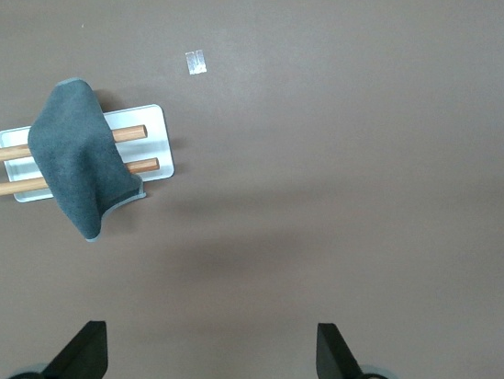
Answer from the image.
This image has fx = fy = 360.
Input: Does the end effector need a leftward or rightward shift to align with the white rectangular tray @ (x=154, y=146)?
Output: Left.
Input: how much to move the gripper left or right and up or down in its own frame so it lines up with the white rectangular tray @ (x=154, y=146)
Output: 10.8 cm to the left, 10.0 cm up.
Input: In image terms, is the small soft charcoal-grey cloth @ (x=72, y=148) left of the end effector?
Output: Yes.
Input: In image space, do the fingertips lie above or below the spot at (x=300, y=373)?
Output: Above.
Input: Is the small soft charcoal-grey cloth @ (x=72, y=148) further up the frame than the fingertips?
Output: Yes.
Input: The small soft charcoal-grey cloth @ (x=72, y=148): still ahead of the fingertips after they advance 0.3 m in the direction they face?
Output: No.
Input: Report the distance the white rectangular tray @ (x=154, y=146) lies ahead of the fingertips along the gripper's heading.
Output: 36.1 cm.
